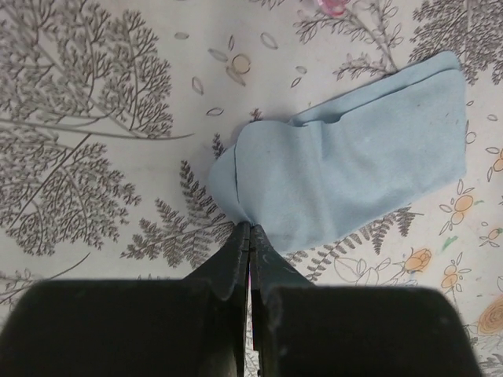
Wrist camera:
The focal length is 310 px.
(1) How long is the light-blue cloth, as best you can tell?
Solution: about 13.3 centimetres
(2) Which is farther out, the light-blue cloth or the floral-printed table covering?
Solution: the light-blue cloth
